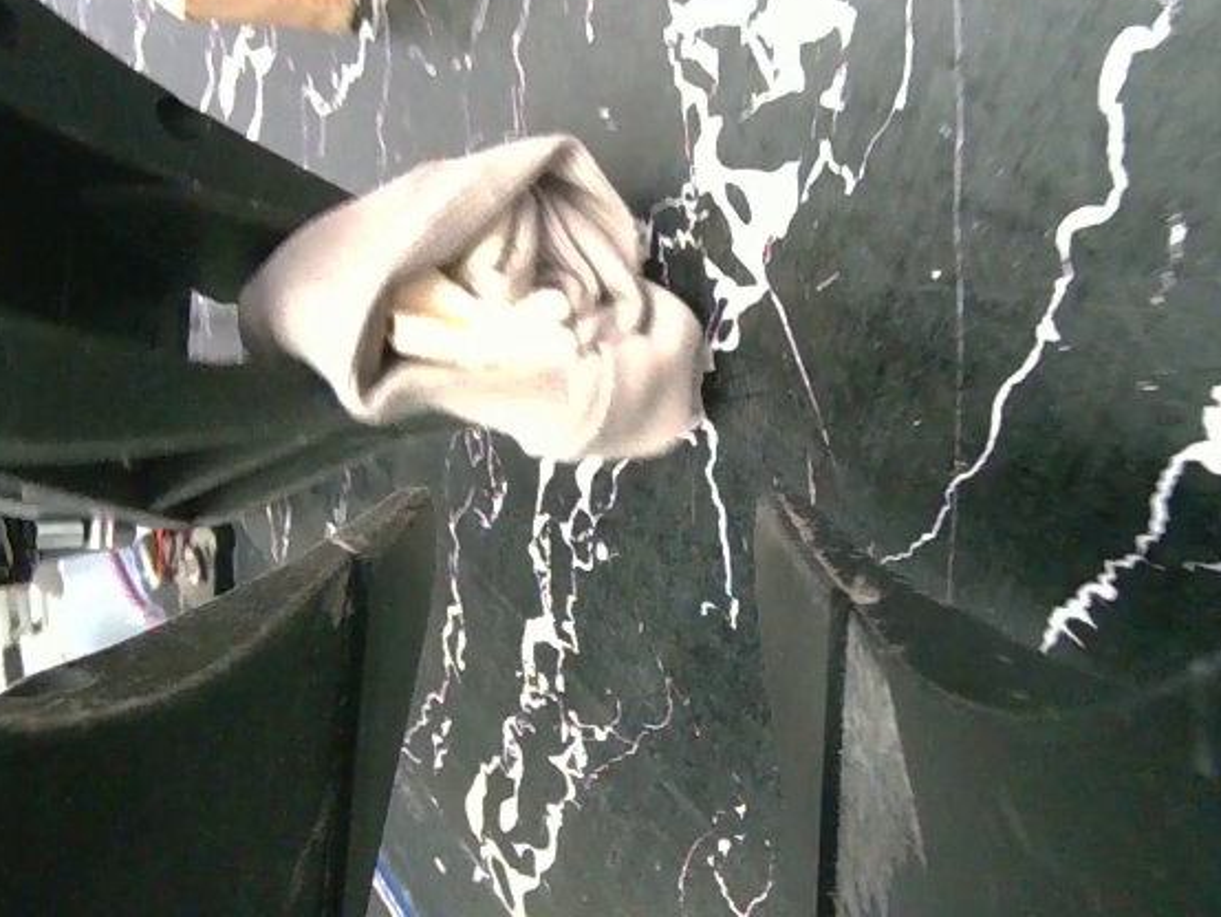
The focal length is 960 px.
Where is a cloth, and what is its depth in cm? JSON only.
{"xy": [461, 298], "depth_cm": 17.2}
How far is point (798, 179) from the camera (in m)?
0.17
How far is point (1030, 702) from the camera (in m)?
0.07
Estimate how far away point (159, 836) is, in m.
0.06
